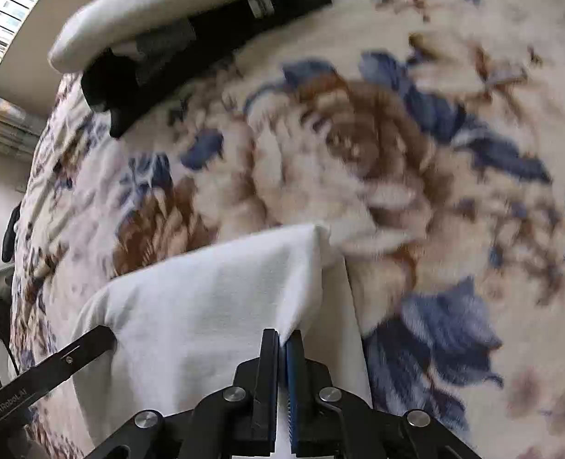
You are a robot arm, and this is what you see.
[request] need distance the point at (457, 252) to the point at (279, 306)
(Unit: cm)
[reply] The segment joining the point at (457, 252) and the point at (279, 306) has a length of 9.2 cm.
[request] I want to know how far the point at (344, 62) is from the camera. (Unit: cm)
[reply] In this image, the depth of the point at (344, 62) is roughly 19.5 cm.
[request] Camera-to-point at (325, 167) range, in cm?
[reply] Seen from the camera, the point at (325, 167) lies at a depth of 17.1 cm.
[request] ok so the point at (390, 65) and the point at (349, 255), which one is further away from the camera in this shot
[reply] Of the point at (390, 65) and the point at (349, 255), the camera is farther from the point at (390, 65).
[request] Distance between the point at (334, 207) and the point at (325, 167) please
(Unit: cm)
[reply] Going straight from the point at (334, 207) to the point at (325, 167) covers 2.8 cm.
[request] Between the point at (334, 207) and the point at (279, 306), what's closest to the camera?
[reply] Of the point at (279, 306) and the point at (334, 207), the one nearer the lens is the point at (279, 306).
